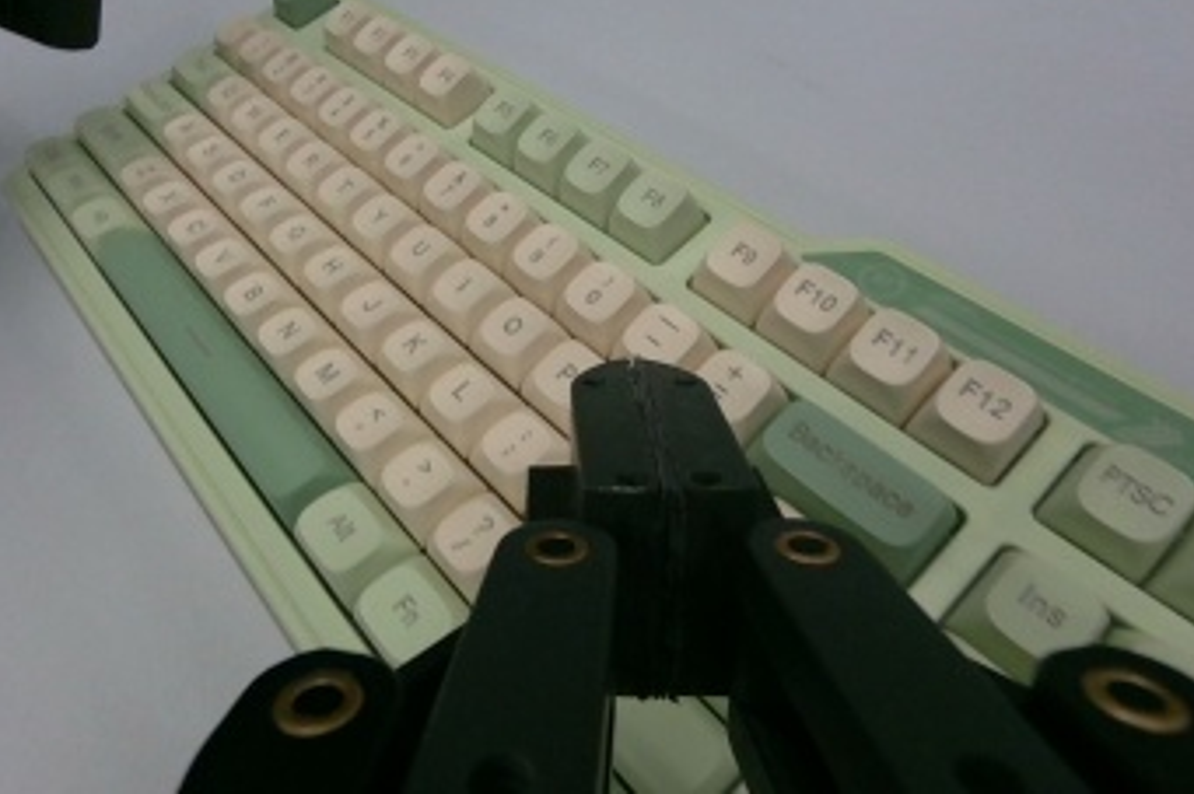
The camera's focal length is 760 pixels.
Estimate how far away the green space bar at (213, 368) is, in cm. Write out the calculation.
Actual span ≈ 1.8 cm
Opposite edges: (186, 389), (248, 343)
Span in the image = √((248 - 186)² + (389 - 343)²) = 77 px
Distance = focal length · actual span / span in the image = 760 · 1.8 / 77 = 17.8 cm
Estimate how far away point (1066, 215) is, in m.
0.211
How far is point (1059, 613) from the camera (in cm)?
11.9
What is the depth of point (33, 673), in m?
0.174
